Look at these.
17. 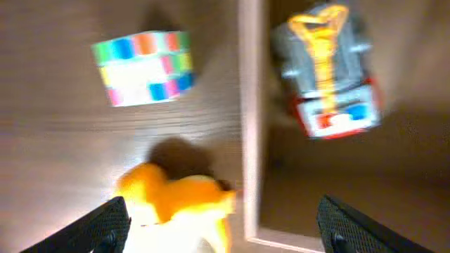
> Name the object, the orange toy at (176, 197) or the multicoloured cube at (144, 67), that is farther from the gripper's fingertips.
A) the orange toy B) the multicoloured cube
A
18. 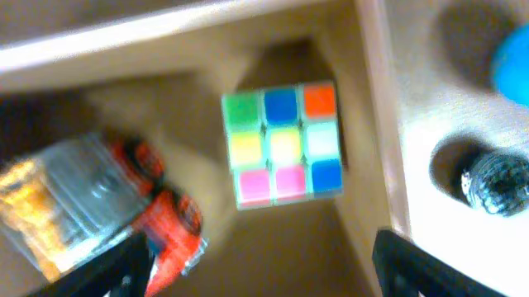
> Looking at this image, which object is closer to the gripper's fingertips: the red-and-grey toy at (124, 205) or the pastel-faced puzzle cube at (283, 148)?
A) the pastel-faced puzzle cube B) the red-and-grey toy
A
